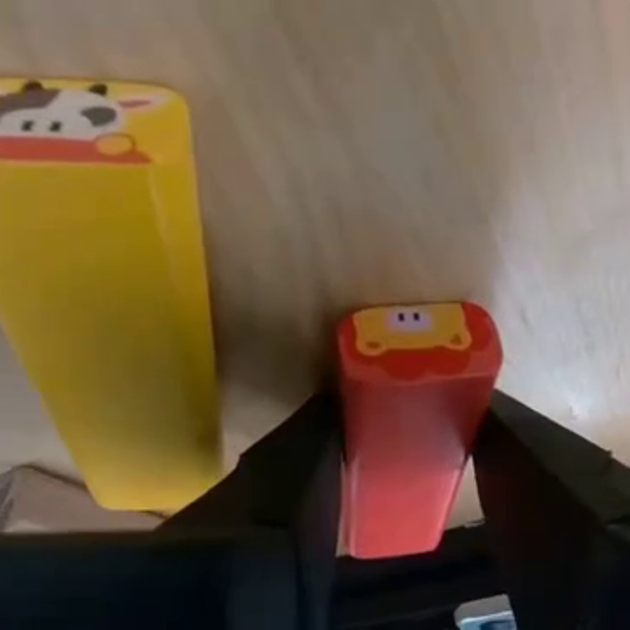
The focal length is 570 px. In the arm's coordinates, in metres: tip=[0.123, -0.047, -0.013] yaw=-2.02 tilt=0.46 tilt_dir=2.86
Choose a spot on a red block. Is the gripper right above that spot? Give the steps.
Red block: at (410, 394)
Going straight down, the gripper lands at: (406, 414)
Error right in the picture ≈ -0.002 m
Error up in the picture ≈ 0.023 m
Picture right, in the arm's axes = (cos(yaw), sin(yaw)) = (cos(-2.02), sin(-2.02)) = (-0.434, -0.901)
Picture up, in the arm's axes = (-sin(yaw), cos(yaw)) = (0.901, -0.434)
Move = error right · picture right + error up · picture up = -0.002 · (-0.434, -0.901) + 0.023 · (0.901, -0.434) = (0.022, -0.008) m
Goal = tip + move = (0.123, -0.047) + (0.022, -0.008) = (0.145, -0.055) m
Length of the move = √(0.022² + (-0.008)²) = 0.023 m
Lined up (within 0.02 m)? 0.023 ≥ 0.02, so no
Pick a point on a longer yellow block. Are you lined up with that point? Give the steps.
Longer yellow block: at (86, 280)
Going straight down, the gripper lands at: (406, 414)
Error right in the picture ≈ -0.042 m
Error up in the picture ≈ 0.048 m
Picture right, in the arm's axes = (cos(yaw), sin(yaw)) = (cos(-2.02), sin(-2.02)) = (-0.434, -0.901)
Picture up, in the arm's axes = (-sin(yaw), cos(yaw)) = (0.901, -0.434)
Move = error right · picture right + error up · picture up = -0.042 · (-0.434, -0.901) + 0.048 · (0.901, -0.434) = (0.061, 0.017) m
Goal = tip + move = (0.123, -0.047) + (0.061, 0.017) = (0.184, -0.030) m
Length of the move = √(0.061² + 0.017²) = 0.063 m
Lined up (within 0.02 m)? 0.063 ≥ 0.02, so no
